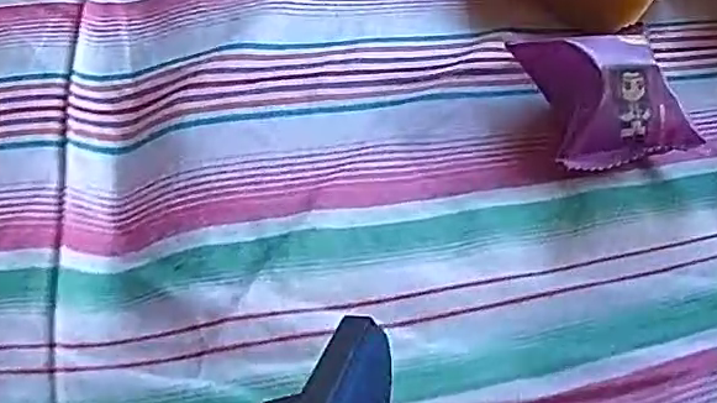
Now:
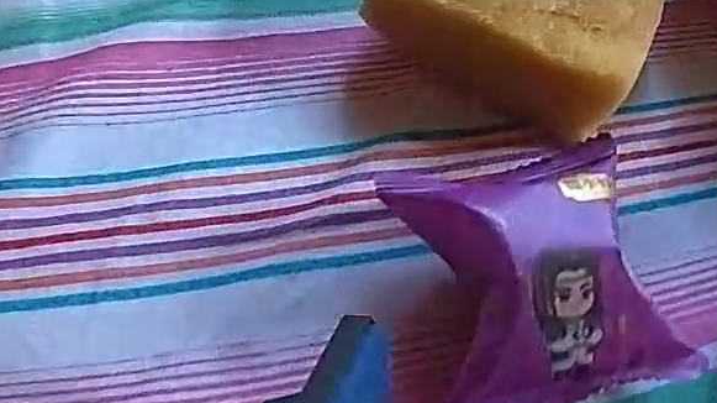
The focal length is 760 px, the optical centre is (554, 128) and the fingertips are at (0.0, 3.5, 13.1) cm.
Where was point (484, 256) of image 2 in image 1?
[577, 69]
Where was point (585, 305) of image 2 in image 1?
[640, 94]
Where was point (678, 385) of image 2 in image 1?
[697, 175]
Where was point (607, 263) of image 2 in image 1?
[651, 72]
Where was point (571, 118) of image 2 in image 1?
[616, 17]
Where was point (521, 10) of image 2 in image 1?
out of view
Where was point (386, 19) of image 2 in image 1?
out of view
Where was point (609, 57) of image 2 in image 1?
out of view
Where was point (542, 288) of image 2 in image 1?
[614, 81]
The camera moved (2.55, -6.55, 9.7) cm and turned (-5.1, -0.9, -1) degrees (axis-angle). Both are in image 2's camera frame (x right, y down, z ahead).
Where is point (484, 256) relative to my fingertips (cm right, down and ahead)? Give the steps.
Same point in image 1: (577, 69)
Lens distortion: small
With the camera's turn undone = (577, 69) rotated by (5.1, 0.9, 1) degrees = (591, 1)
Shift in y = 1 - 256 = -255 px
Pixels from centre = 1 - 128 = -127 px
Depth = (focal length * move down - pixels from centre * move ahead) / shift = (760 * (-6.55) - (-127) * 9.7) / (-255) = (-4978 - (-1231.9)) / (-255) = -3746.1 / (-255) = 14.7 cm
Right of the camera = (x - centre x) * depth / focal length = (484 - 554) * 14.7 / 760 = -1.4 cm
Down from the camera = (y - centre y) * depth / focal length = (256 - 128) * 14.7 / 760 = 2.5 cm
From the fingertips = (right, down, depth) - fingertips = (-1.4, 2.5, 14.7) - (0.0, 3.5, 13.1) = (-1.4, -1.0, 1.6) cm
Would the fingertips close on that exact spot? no
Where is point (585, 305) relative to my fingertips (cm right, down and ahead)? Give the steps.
Same point in image 1: (640, 94)
Lens distortion: small
With the camera's turn undone = (640, 94) rotated by (5.1, 0.9, 1) degrees = (654, 27)
Shift in y = 27 - 305 = -278 px
Pixels from centre = 27 - 128 = -101 px
Depth = (focal length * move down - pixels from centre * move ahead) / shift = (760 * (-6.55) - (-101) * 9.7) / (-278) = (-4978 - (-979.7)) / (-278) = -3998.3 / (-278) = 14.4 cm
Right of the camera = (x - centre x) * depth / focal length = (585 - 554) * 14.4 / 760 = 0.6 cm
Down from the camera = (y - centre y) * depth / focal length = (305 - 128) * 14.4 / 760 = 3.4 cm
From the fingertips = (right, down, depth) - fingertips = (0.6, 3.4, 14.4) - (0.0, 3.5, 13.1) = (0.6, -0.1, 1.3) cm
Would the fingertips close on that exact spot? maybe
